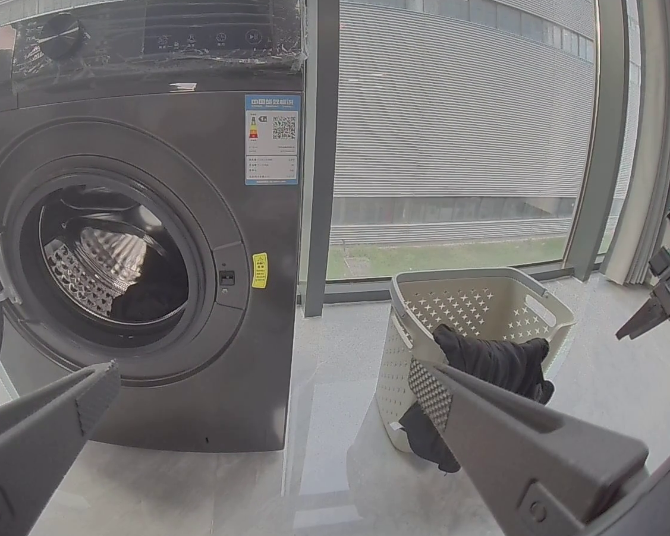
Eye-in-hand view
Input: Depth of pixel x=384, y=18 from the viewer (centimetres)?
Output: Roughly 81.9 centimetres.
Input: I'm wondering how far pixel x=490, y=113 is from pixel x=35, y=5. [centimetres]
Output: Best guess: 172.5 centimetres.
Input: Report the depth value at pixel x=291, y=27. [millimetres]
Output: Estimated at 280 millimetres.
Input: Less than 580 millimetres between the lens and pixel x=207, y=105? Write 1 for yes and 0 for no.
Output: 1
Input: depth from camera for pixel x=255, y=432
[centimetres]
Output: Looks like 59.9 centimetres.
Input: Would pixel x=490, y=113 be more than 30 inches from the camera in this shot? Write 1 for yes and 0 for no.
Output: 1
